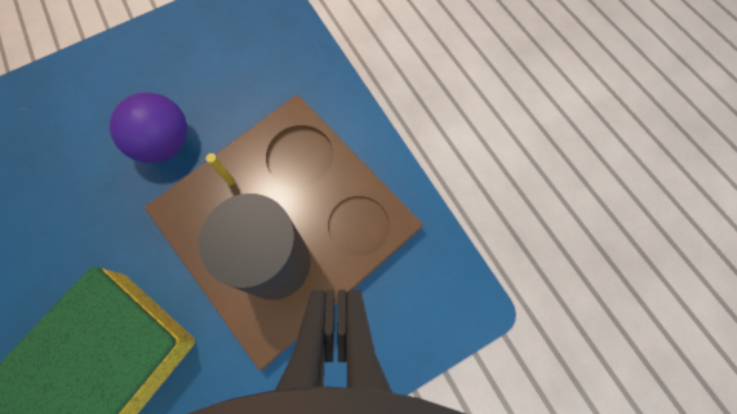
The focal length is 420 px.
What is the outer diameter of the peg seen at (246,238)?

about 4.1 cm

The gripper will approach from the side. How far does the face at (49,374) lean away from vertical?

about 90°

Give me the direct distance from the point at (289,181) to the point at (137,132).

about 9.2 cm

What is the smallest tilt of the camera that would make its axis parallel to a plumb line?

about 17°

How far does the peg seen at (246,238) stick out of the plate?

about 6.3 cm

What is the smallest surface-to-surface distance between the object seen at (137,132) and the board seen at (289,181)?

about 1.5 cm

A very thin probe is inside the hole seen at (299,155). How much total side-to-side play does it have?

about 4.3 cm

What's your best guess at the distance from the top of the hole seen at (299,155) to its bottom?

about 0.6 cm

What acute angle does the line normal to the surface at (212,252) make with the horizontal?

about 90°

